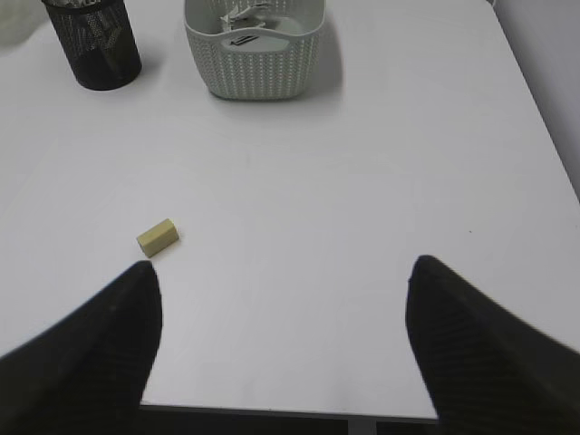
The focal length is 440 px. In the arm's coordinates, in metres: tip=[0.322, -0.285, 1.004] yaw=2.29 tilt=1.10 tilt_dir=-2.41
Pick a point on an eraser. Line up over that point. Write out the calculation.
Eraser: pixel (157, 236)
Where the gripper would land: below the image
Gap right in the image ≈ -0.105 m
Gap up in the image ≈ 0.150 m
Image right, in the arm's axes = (cos(yaw), sin(yaw)) = (cos(2.29), sin(2.29)) = (-0.659, 0.752)
Image up, in the arm's axes = (-sin(yaw), cos(yaw)) = (-0.752, -0.659)
Move = gap right · image right + gap up · image up = -0.105 · (-0.659, 0.752) + 0.150 · (-0.752, -0.659) = (-0.044, -0.178) m
Goal = tip + move = (0.322, -0.285) + (-0.044, -0.178) = (0.278, -0.463) m
Distance to move = √((-0.044)² + (-0.178)²) = 0.183 m
Lined up before moving (within 0.02 m)? 0.183 ≥ 0.02, so no
